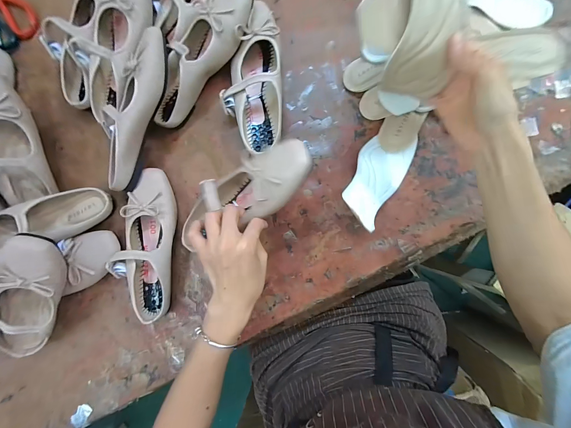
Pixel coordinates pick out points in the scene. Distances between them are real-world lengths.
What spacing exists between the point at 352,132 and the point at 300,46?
0.579 feet

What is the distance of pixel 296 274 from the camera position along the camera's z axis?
1.352 ft

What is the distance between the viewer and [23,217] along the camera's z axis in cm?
37.4

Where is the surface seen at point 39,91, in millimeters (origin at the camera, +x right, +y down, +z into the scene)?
(-473, -236, 478)

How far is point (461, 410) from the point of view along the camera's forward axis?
230mm

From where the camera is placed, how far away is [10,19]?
46.5 cm

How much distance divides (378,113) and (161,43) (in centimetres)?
34.3

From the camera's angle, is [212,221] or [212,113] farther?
[212,113]

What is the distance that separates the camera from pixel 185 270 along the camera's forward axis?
434 mm

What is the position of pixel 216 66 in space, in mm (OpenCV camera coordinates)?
(-109, -235, 397)

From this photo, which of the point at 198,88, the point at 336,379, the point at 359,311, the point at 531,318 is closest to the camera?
the point at 531,318

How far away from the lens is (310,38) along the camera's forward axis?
43.0 cm

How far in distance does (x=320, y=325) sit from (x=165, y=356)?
10.75 inches

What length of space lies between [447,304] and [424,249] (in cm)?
86.3

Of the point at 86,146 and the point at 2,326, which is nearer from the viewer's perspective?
the point at 2,326

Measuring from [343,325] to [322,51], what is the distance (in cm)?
47.9

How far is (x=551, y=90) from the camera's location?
38.6cm

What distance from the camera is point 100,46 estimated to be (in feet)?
1.295

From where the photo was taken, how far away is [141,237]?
436mm

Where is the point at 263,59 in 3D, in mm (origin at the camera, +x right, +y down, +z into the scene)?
(-37, -265, 426)

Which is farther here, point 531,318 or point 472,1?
point 472,1

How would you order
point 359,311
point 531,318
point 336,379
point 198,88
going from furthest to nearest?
point 359,311, point 198,88, point 336,379, point 531,318

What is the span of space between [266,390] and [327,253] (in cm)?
26.5
